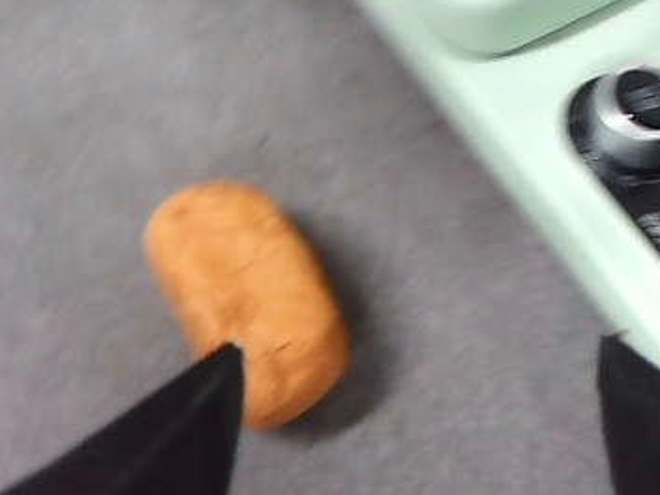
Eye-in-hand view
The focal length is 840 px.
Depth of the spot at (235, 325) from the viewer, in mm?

It's 277 millimeters away.

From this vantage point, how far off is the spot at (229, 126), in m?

The spot at (229, 126) sits about 0.368 meters away.

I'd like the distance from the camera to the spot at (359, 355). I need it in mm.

319 millimeters.

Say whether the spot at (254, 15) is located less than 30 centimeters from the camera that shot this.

nope

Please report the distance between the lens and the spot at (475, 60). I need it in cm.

Close to 30.7 centimeters.

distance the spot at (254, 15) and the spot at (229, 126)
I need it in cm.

Somewhere around 6.4 centimeters.

